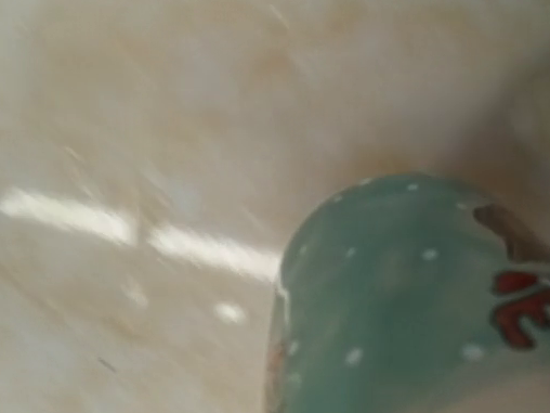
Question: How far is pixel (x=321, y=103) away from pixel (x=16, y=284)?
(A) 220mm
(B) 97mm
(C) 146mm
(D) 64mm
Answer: (C)

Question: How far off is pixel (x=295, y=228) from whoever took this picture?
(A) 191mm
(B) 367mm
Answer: (A)

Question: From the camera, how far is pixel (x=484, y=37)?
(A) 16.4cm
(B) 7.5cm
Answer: (A)

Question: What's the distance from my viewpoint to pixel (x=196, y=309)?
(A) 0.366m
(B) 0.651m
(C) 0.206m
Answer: (C)

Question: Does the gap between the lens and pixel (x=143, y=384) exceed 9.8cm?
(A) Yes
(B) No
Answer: (A)

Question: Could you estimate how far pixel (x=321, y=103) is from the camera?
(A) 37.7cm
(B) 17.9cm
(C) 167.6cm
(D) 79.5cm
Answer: (B)

